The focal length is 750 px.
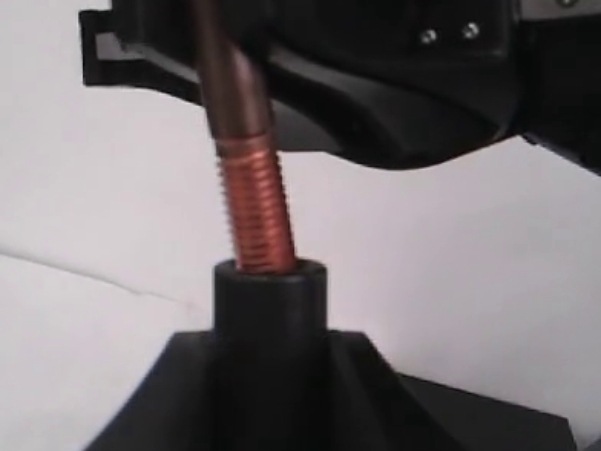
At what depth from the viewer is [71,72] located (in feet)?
2.275

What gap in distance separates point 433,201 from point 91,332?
1.135ft

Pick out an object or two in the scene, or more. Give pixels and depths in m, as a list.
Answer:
- bolt [232,79]: 0.111 m
- sleeve [269,301]: 0.108 m

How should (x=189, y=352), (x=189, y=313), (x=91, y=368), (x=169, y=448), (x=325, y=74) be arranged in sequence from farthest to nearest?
1. (x=189, y=313)
2. (x=91, y=368)
3. (x=325, y=74)
4. (x=189, y=352)
5. (x=169, y=448)

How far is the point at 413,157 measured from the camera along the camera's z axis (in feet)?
0.532

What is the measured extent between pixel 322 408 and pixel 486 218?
0.620m

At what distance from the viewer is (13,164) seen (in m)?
0.746

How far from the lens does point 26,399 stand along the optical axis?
0.626 metres

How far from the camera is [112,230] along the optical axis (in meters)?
0.762

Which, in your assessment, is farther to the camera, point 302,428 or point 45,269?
point 45,269

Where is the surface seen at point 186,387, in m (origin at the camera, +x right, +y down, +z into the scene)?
(-0.014, 0.020, 0.096)

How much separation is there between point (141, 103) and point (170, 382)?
0.628 metres

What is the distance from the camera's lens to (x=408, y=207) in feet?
2.335

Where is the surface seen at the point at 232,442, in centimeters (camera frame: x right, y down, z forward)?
(-1.0, 3.1, 11.0)

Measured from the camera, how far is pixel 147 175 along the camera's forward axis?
0.729m

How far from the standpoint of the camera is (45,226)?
77.1 cm

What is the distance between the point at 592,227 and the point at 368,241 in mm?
198

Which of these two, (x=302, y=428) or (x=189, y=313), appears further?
(x=189, y=313)
